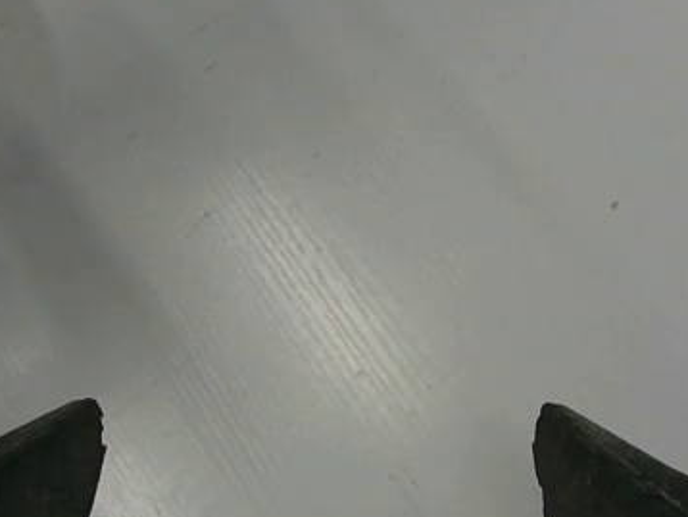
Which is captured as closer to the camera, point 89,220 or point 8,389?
point 8,389

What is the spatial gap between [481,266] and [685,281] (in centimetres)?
9.6

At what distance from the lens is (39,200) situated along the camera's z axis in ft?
1.331

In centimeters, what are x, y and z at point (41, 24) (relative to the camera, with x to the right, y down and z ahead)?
(-17.3, -13.3, 44.1)

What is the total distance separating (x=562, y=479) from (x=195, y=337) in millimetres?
270

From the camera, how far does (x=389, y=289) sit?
0.371m

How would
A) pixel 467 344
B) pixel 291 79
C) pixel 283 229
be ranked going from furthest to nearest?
pixel 291 79, pixel 283 229, pixel 467 344

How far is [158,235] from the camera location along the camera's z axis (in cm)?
39.2

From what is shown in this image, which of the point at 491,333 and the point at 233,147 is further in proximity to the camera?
the point at 233,147

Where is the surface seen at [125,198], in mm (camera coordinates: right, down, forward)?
(-115, -31, 401)

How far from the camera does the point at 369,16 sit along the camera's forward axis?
16.51 inches

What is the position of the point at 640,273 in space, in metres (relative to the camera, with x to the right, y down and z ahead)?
(0.142, 0.008, 0.360)

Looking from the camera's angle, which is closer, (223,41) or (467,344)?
(467,344)

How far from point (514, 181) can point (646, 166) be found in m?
0.065

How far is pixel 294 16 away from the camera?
0.424 m

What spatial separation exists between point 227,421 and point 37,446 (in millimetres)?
245

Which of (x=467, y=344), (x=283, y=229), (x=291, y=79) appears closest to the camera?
(x=467, y=344)

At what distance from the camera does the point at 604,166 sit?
0.379 metres

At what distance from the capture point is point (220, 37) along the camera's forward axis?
42.5 centimetres

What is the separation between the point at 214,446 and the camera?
0.355m

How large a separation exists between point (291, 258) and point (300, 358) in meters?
0.051

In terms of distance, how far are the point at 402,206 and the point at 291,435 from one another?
0.126 metres

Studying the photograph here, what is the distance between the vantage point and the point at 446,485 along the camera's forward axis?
33.8 cm
